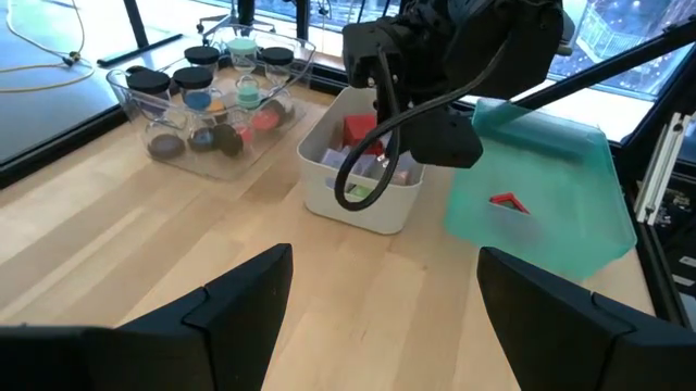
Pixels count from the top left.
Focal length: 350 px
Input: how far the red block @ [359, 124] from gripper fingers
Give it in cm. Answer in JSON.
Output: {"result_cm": 38.3}
